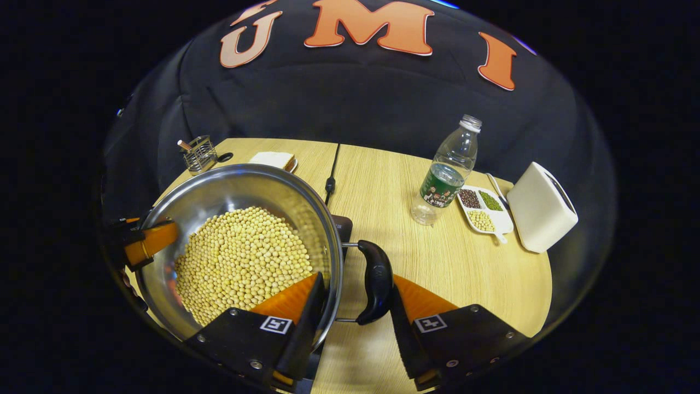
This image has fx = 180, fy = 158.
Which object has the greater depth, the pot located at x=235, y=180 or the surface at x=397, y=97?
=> The more distant is the surface at x=397, y=97.
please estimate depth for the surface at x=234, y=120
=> Its depth is about 485 mm.
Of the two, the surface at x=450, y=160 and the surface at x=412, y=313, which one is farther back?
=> The surface at x=450, y=160 is farther.
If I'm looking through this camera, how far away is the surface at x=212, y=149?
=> The camera is 331 mm from the surface at x=212, y=149.
